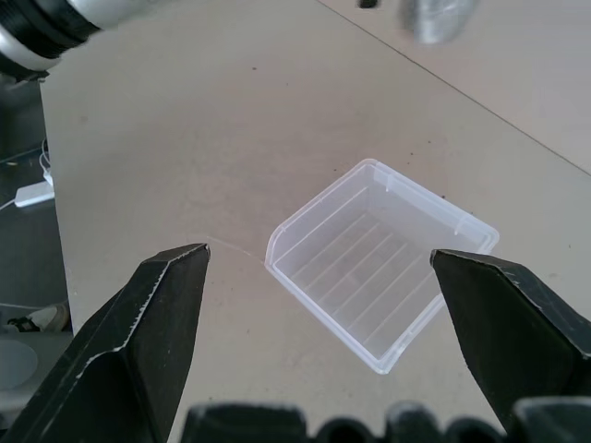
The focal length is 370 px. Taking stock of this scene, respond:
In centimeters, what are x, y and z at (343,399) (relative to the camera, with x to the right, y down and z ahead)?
(2.9, 10.2, 20.9)

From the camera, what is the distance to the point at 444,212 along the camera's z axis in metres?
0.236

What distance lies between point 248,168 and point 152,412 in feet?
0.911

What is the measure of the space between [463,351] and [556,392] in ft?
0.094

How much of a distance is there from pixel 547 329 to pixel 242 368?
0.633ft

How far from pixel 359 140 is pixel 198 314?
27.4 cm

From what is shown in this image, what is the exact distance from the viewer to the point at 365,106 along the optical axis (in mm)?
367

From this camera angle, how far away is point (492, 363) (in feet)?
0.257

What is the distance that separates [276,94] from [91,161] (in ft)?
0.652

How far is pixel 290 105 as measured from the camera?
0.380m

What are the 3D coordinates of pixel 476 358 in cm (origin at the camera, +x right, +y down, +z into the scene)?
(4.3, 3.2, 8.4)

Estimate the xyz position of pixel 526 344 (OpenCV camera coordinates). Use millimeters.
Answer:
(44, 23, 68)

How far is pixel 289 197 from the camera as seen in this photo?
0.307 m

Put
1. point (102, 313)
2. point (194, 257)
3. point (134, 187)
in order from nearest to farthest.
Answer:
point (102, 313), point (194, 257), point (134, 187)

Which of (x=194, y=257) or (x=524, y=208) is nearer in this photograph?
(x=194, y=257)

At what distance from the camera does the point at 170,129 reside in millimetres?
374

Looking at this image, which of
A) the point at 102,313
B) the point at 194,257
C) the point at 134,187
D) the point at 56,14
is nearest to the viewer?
the point at 102,313

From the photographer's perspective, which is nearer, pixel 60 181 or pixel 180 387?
pixel 180 387

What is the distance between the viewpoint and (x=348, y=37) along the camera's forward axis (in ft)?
1.481

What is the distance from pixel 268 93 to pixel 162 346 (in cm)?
36.4

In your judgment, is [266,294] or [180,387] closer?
[180,387]

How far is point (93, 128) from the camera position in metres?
0.383

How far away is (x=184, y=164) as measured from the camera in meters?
0.341
